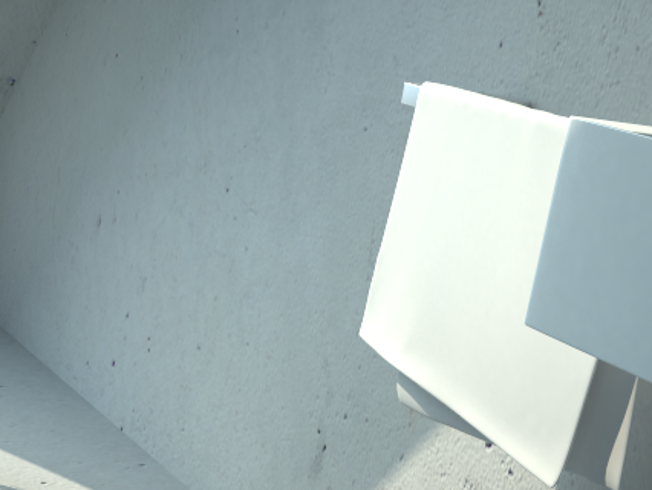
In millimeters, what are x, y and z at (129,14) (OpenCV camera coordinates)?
(-420, -492, 2867)

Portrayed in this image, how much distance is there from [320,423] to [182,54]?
0.84 meters

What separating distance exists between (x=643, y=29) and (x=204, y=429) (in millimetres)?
1203

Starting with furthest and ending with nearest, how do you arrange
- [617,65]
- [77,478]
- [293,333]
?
[77,478] → [293,333] → [617,65]

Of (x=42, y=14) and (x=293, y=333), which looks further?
(x=42, y=14)

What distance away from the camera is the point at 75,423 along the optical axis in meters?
2.79

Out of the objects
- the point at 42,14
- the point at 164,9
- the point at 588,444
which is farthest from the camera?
the point at 42,14

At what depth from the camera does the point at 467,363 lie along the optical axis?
1.66 metres

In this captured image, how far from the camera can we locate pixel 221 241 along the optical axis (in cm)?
252

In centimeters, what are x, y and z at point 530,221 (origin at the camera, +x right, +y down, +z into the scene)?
(24, -3, 158)

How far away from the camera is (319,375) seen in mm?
2252

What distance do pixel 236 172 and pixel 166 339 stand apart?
1.30ft

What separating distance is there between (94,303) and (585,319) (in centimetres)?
185

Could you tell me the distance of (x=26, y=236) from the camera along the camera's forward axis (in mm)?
3245

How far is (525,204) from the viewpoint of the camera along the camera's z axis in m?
1.58

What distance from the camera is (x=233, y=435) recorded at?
2.46 meters

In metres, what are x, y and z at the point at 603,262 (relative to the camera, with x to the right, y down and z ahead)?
(0.25, 0.02, 1.22)

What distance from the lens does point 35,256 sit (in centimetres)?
320

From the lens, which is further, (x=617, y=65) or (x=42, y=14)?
(x=42, y=14)

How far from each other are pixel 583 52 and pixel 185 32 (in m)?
1.08

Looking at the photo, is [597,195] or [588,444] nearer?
[597,195]

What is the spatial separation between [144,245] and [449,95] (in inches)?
47.1

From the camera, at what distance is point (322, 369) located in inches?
88.5
